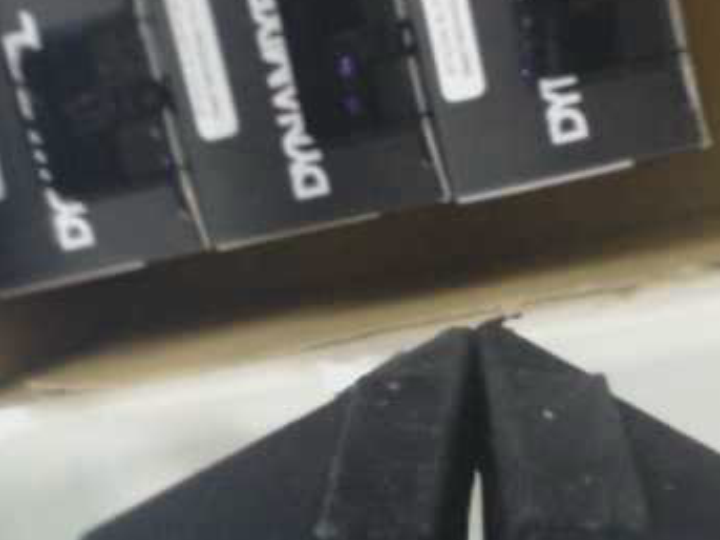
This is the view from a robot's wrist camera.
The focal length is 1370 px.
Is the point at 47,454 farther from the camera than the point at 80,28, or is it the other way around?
the point at 47,454
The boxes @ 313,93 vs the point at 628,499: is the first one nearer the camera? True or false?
false
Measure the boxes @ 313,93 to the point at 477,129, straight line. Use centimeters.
3.2 cm
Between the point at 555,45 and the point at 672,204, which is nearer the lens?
the point at 555,45
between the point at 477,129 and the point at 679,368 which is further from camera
the point at 679,368
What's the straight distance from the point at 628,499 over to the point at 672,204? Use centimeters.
21.1 cm
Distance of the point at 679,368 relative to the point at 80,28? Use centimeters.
14.6 cm
